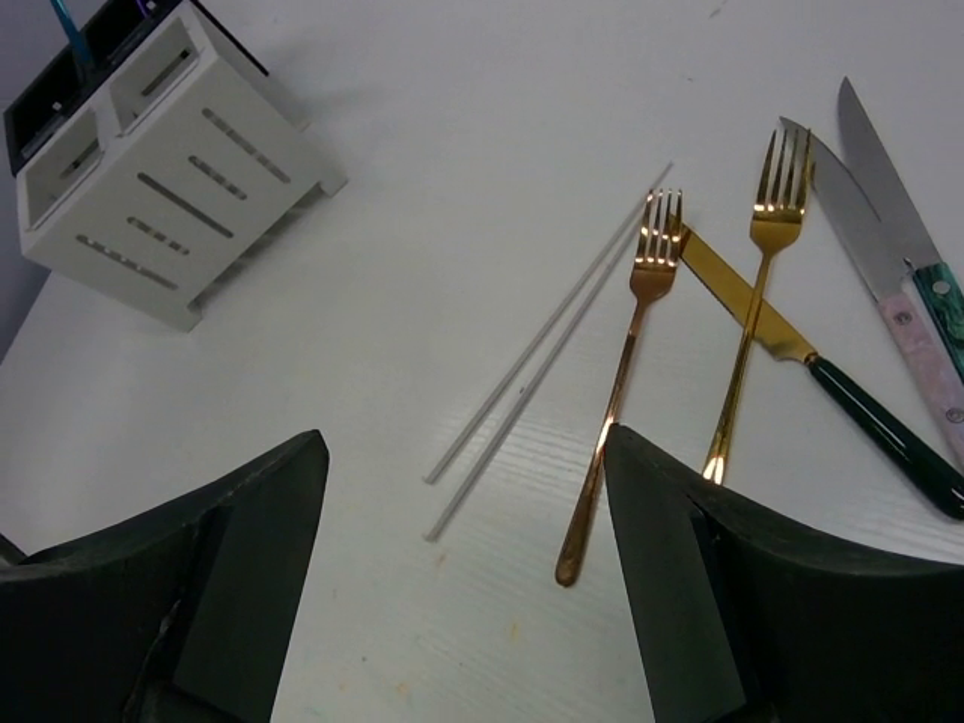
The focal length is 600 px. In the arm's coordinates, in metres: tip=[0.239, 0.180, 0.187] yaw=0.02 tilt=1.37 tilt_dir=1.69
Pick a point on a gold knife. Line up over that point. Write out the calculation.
Gold knife: at (928, 473)
Going straight down, the gripper lands at: (632, 548)
Gap right in the picture ≈ 0.122 m
Gap up in the picture ≈ 0.015 m
Picture right, in the arm's axes = (cos(yaw), sin(yaw)) = (cos(0.02), sin(0.02)) = (1.000, 0.020)
Picture up, in the arm's axes = (-sin(yaw), cos(yaw)) = (-0.020, 1.000)
Move = gap right × picture right + gap up × picture up = 0.122 × (1.000, 0.020) + 0.015 × (-0.020, 1.000) = (0.122, 0.017) m
New position = tip + move = (0.239, 0.180) + (0.122, 0.017) = (0.361, 0.197) m
Distance to move = √(0.122² + 0.017²) = 0.123 m
Lined up before the move (within 0.02 m)? 0.123 ≥ 0.02, so no
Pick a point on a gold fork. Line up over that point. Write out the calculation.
Gold fork: at (657, 252)
Going straight down, the gripper lands at: (632, 548)
Gap right in the picture ≈ 0.036 m
Gap up in the picture ≈ 0.151 m
Picture right, in the arm's axes = (cos(yaw), sin(yaw)) = (cos(0.02), sin(0.02)) = (1.000, 0.020)
Picture up, in the arm's axes = (-sin(yaw), cos(yaw)) = (-0.020, 1.000)
Move = gap right × picture right + gap up × picture up = 0.036 × (1.000, 0.020) + 0.151 × (-0.020, 1.000) = (0.033, 0.152) m
New position = tip + move = (0.239, 0.180) + (0.033, 0.152) = (0.272, 0.332) m
Distance to move = √(0.033² + 0.152²) = 0.156 m
Lined up before the move (within 0.02 m)? 0.156 ≥ 0.02, so no
